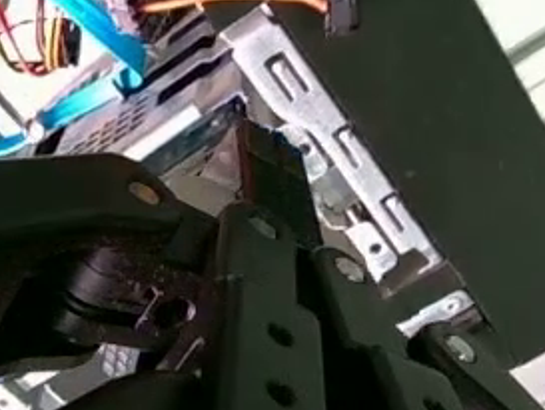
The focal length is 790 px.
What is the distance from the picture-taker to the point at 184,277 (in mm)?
113

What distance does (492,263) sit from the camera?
0.206 meters

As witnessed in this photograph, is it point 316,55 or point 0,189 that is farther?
point 316,55

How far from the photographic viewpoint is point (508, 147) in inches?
7.53

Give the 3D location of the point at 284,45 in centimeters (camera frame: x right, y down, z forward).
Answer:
(0.2, -3.6, 18.0)

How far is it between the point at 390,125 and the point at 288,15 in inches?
1.39

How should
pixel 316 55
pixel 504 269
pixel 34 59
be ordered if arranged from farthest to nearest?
1. pixel 34 59
2. pixel 504 269
3. pixel 316 55

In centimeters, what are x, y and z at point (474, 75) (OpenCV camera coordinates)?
(4.5, -2.9, 18.2)

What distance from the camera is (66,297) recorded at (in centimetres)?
10.9

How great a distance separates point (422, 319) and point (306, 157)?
2.22 inches

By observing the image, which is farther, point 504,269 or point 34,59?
point 34,59

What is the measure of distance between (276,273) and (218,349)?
26 millimetres

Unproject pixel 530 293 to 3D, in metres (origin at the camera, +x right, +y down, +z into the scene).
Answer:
(0.067, 0.023, 0.211)

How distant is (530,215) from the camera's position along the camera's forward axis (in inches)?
7.88

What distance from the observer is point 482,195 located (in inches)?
7.75

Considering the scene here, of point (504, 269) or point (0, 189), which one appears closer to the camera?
point (0, 189)

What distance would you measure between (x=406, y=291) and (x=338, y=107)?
0.057 meters

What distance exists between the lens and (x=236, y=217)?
0.121m

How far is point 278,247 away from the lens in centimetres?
11.9

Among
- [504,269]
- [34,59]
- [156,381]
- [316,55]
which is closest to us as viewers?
[156,381]

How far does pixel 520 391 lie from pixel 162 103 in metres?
0.146

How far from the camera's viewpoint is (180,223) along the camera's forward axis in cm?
11.8

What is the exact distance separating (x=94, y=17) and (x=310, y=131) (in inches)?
3.10
